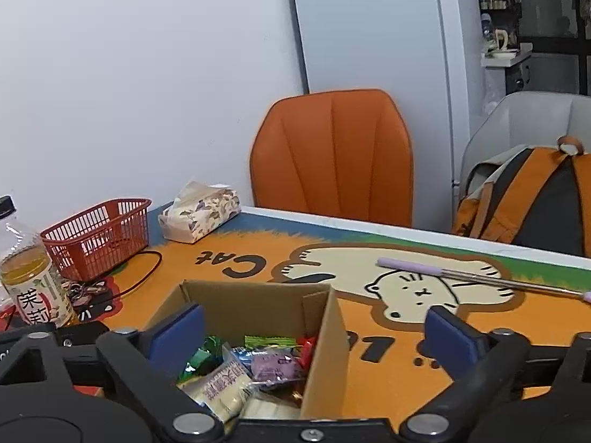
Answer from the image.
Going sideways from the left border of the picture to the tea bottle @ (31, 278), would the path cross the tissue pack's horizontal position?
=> no
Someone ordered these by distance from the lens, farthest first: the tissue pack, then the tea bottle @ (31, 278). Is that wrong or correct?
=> correct
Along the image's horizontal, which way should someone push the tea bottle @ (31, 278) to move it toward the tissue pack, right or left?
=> right
